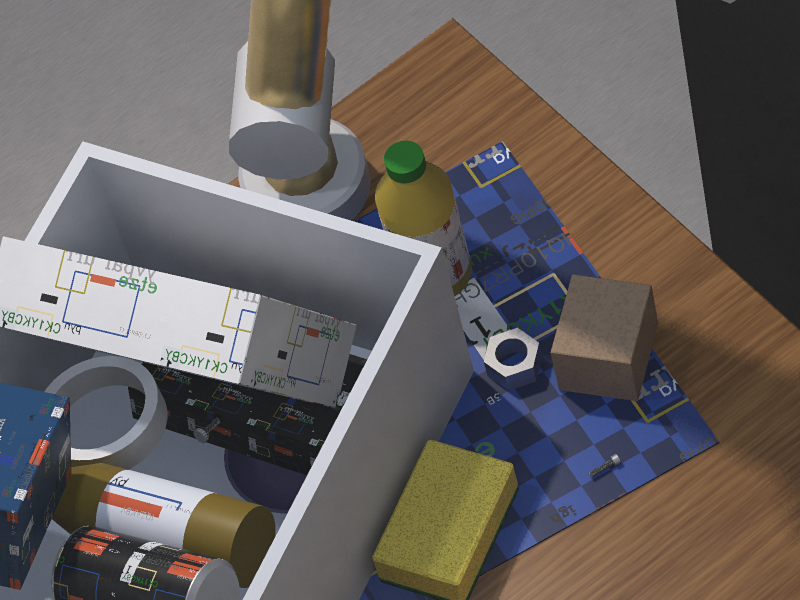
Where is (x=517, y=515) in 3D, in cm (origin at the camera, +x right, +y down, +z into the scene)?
(8.7, 16.0, 262.1)

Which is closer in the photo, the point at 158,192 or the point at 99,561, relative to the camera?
the point at 99,561

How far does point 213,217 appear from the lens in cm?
264.6

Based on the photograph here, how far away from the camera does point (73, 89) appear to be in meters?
3.748

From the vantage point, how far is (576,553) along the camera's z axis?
8.521ft

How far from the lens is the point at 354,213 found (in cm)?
278.3

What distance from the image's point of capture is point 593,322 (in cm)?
263.7

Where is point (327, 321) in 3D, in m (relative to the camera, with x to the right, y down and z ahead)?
(-0.053, 0.016, 2.571)

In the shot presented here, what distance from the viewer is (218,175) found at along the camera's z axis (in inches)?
143.94

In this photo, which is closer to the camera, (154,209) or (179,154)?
(154,209)

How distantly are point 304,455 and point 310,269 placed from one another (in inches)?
5.69

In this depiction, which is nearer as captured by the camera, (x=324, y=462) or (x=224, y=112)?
(x=324, y=462)

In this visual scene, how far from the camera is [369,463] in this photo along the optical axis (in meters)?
2.543

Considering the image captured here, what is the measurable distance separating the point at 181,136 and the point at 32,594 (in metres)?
1.118

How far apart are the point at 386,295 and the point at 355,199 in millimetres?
165

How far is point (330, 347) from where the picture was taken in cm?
258.4

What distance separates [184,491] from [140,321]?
0.415 ft
